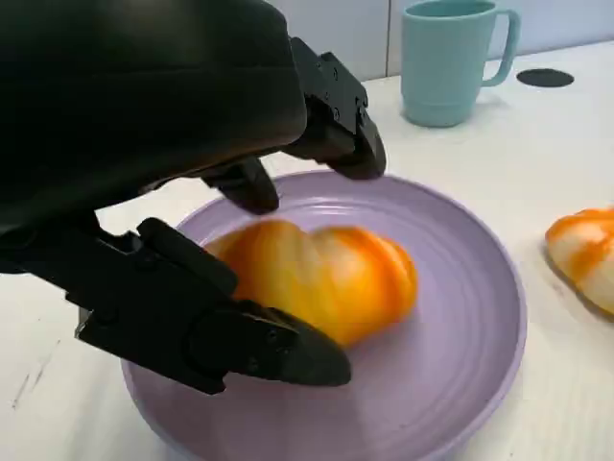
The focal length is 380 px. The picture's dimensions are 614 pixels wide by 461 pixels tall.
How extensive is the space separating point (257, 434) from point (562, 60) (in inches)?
20.57

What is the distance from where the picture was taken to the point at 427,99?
1.115 ft

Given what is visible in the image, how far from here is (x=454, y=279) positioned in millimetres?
207

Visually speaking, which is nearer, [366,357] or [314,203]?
[366,357]

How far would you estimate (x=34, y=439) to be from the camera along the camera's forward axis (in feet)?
0.578

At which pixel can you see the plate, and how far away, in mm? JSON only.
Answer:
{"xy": [460, 365], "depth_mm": 173}

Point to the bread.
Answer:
(321,279)

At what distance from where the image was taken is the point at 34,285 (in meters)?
0.253

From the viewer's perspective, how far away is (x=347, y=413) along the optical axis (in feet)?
0.545

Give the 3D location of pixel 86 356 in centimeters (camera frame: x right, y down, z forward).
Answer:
(-12.5, 6.9, 20.8)

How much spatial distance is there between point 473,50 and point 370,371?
267 mm

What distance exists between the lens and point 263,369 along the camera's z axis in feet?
0.333

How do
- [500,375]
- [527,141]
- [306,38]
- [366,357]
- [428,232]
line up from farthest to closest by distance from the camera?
1. [306,38]
2. [527,141]
3. [428,232]
4. [366,357]
5. [500,375]

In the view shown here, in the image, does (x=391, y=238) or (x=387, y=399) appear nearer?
(x=387, y=399)

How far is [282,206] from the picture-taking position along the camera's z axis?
26.6 cm

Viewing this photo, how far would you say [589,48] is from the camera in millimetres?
466

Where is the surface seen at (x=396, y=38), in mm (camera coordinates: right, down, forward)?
(97, -223, 432)

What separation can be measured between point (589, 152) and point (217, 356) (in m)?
0.338

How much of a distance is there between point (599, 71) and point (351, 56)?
0.900 ft
